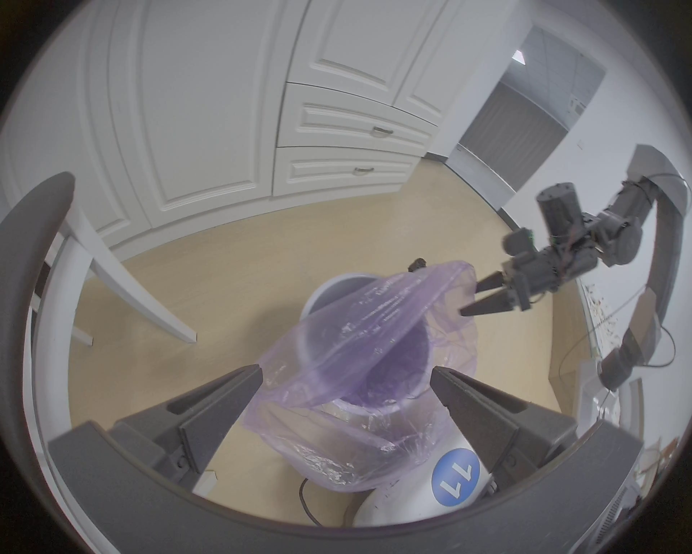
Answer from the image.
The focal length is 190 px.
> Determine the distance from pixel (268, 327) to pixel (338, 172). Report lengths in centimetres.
61.3cm
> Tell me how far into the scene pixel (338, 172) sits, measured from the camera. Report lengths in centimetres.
67.8cm
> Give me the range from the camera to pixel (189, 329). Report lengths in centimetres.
34.5cm
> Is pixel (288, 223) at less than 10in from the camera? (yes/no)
no
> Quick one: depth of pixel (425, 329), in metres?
0.313m
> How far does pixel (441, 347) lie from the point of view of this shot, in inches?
11.5in
